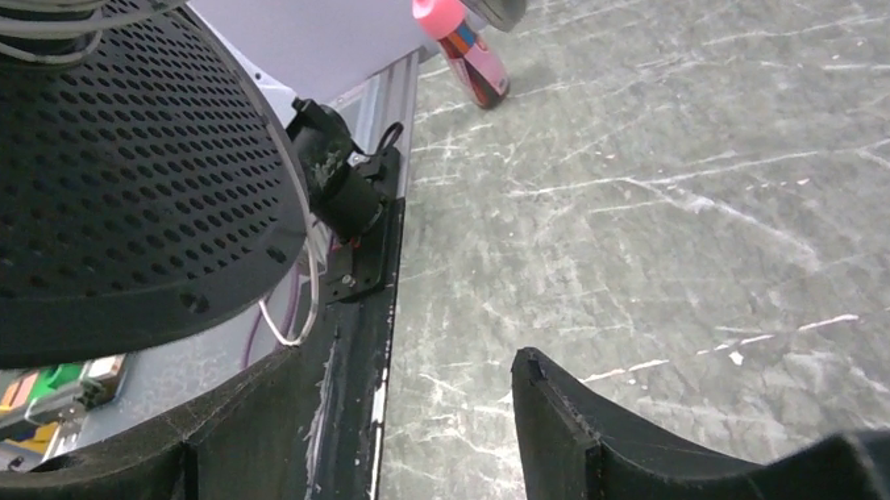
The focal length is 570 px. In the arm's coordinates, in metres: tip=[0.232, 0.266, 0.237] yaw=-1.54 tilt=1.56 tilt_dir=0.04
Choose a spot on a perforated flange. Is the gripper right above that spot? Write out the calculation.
Perforated flange: pixel (61, 173)
Going straight down, the gripper lands at: (408, 358)
Offset right in the image ≈ -0.002 m
Offset up in the image ≈ -0.014 m (as if seen from straight overhead; perspective puts the point's pixel above the landing spot)
Image right, in the arm's axes = (cos(yaw), sin(yaw)) = (cos(-1.54), sin(-1.54)) = (0.031, -1.000)
Image up, in the arm's axes = (-sin(yaw), cos(yaw)) = (1.000, 0.031)
Move = offset right × image right + offset up × image up = -0.002 × (0.031, -1.000) + (-0.014) × (1.000, 0.031) = (-0.014, 0.002) m
Target = tip + move = (0.232, 0.266) + (-0.014, 0.002) = (0.218, 0.268) m
Distance to move = √((-0.014)² + 0.002²) = 0.014 m
Lined up (within 0.02 m)? 0.014 < 0.02, so yes
